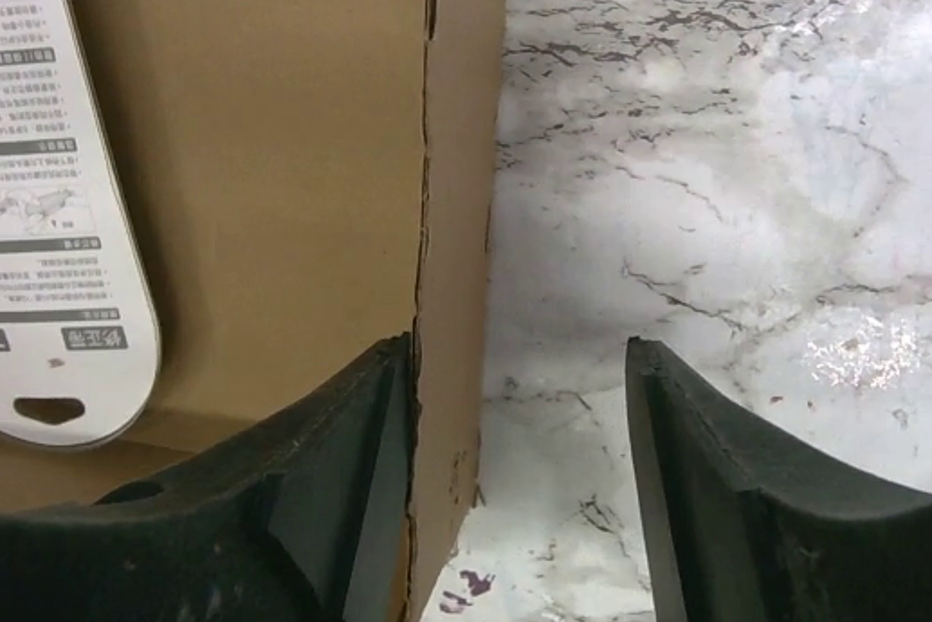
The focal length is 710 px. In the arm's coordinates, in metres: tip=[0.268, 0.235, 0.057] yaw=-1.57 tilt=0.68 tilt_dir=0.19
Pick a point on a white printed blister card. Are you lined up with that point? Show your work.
White printed blister card: at (62, 316)
Going straight down, the gripper lands at: (553, 307)
Gap right in the picture ≈ -0.131 m
Gap up in the picture ≈ -0.001 m
Picture right, in the arm's axes = (cos(yaw), sin(yaw)) = (cos(-1.57), sin(-1.57)) = (0.001, -1.000)
Picture up, in the arm's axes = (-sin(yaw), cos(yaw)) = (1.000, 0.001)
Move = gap right × picture right + gap up × picture up = -0.131 × (0.001, -1.000) + (-0.001) × (1.000, 0.001) = (-0.001, 0.131) m
Goal = tip + move = (0.268, 0.235) + (-0.001, 0.131) = (0.267, 0.366) m
Distance to move = √((-0.001)² + 0.131²) = 0.131 m
Lined up (within 0.02 m)? 0.131 ≥ 0.02, so no
